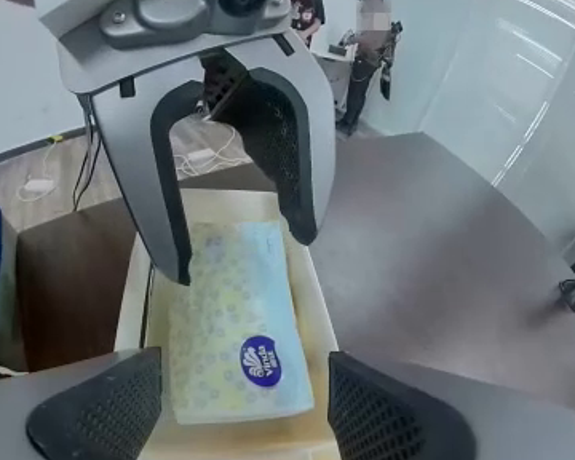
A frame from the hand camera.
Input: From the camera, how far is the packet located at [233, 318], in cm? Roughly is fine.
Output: 13 centimeters
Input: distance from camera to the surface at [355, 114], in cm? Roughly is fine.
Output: 265 centimeters
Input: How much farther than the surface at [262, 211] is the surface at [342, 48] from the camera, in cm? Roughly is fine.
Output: 235 centimeters
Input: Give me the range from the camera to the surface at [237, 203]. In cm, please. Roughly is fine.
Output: 19 centimeters
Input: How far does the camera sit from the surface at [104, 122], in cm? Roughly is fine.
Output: 9 centimeters
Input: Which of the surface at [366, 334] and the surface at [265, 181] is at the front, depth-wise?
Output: the surface at [366, 334]
